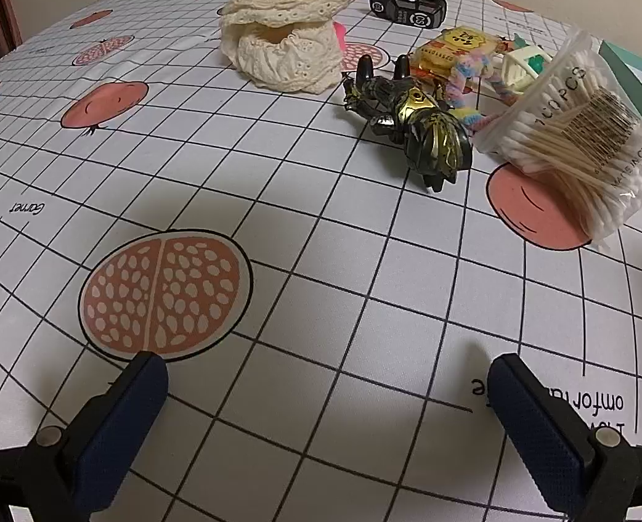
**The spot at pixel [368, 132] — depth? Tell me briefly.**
7.5 inches from the camera.

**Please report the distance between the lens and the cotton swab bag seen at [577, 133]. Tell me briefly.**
That's 5.3 inches.

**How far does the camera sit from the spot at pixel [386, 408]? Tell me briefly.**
Its depth is about 4.3 inches.

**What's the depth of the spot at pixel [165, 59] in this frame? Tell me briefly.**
About 10.3 inches.

